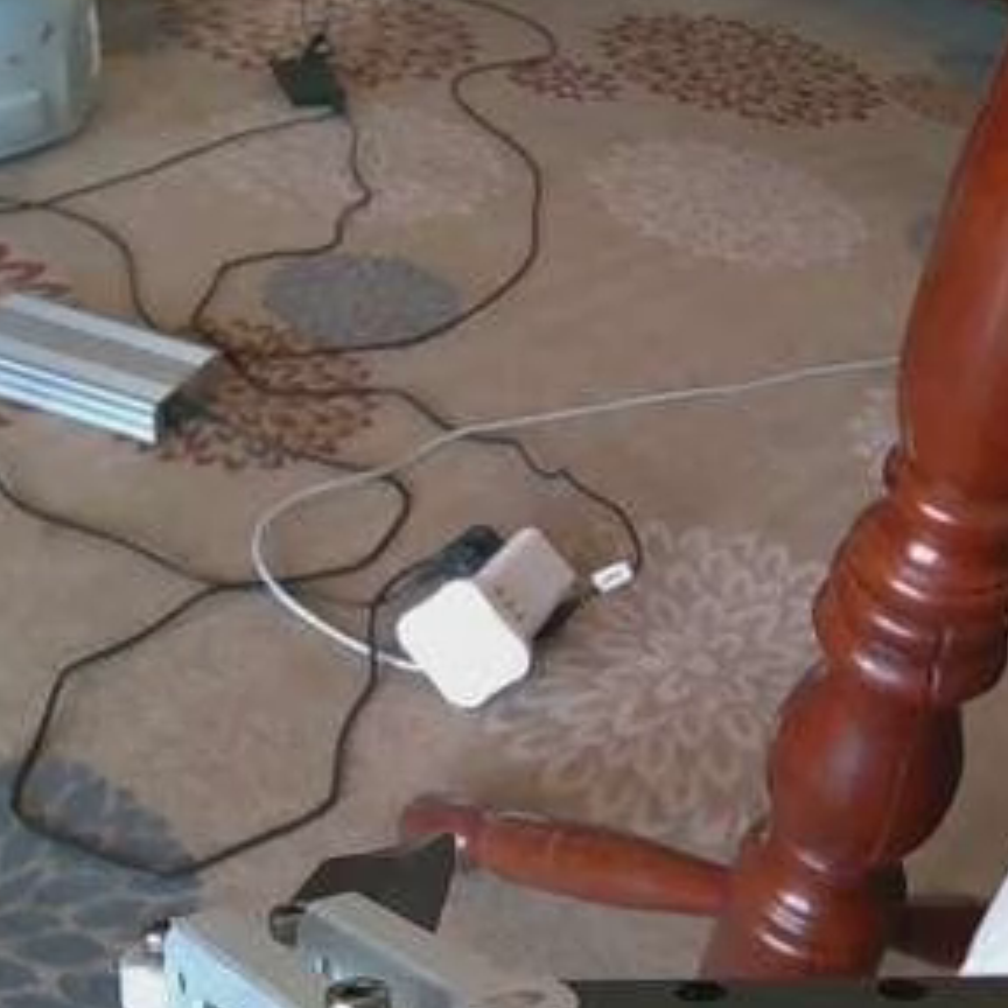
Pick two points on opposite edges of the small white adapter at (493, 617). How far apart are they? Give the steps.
Actual size ~ 9.7 cm
Opposite edges: (463, 578), (531, 667)
Apparent size = sqrt((531 - 463)**2 + (667 - 578)**2) = 112 px
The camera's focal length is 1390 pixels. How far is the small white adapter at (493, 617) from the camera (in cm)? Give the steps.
Depth = focal length * actual size / apparent size = 1390 * 9.7 / 112 = 120.4 cm
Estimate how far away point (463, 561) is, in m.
1.25
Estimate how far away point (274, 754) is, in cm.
115.2
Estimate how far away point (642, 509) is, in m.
1.52
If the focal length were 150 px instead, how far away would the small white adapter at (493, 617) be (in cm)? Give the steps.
Depth = focal length * actual size / apparent size = 150 * 9.7 / 112 = 13.0 cm
